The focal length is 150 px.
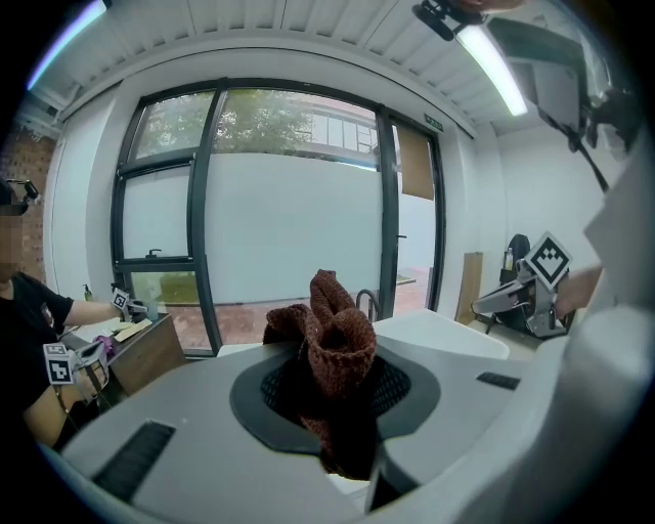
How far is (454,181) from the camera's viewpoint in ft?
4.67

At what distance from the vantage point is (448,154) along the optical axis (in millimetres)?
1400

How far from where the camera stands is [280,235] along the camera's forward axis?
3.818 feet

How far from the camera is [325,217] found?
4.086ft

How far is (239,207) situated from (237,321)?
3.050 ft

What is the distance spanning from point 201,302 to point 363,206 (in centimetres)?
156.3

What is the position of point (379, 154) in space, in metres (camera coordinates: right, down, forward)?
(0.501, -1.059, 1.299)

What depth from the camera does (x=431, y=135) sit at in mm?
1457

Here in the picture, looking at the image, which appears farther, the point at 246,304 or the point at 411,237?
the point at 411,237

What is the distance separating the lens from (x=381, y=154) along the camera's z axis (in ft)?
4.25

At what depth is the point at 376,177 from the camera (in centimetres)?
132.4

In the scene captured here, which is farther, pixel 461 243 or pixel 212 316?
pixel 461 243

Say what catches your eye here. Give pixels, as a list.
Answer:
- cloth [330, 343]

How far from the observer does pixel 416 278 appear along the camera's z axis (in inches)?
65.99

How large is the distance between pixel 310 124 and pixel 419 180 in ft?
4.13

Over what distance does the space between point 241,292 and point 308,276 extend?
56.4cm

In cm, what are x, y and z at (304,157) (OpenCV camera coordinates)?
(-19.1, -85.5, 111.3)
